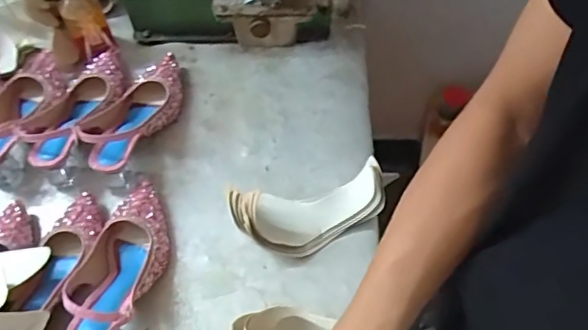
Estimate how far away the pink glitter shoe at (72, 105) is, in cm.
71.3
